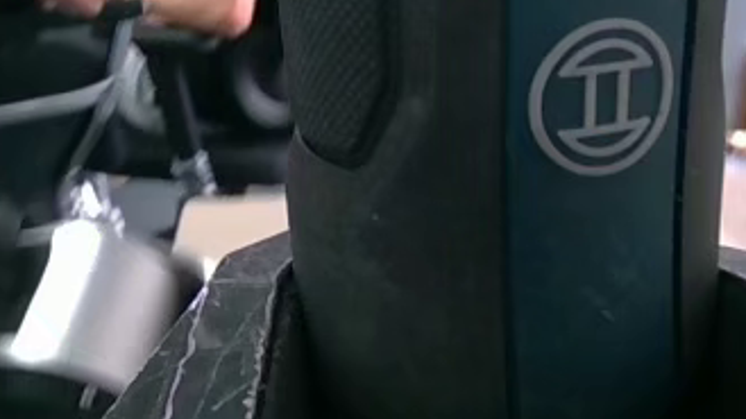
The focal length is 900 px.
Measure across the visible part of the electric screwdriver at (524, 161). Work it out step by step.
Actual size ~ 3.3 cm
Opposite edges: (291, 161), (722, 161)
Size in the image = 722 - 291 = 431 px
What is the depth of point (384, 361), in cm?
7.1
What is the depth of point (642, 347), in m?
0.071
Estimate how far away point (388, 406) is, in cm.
7.2
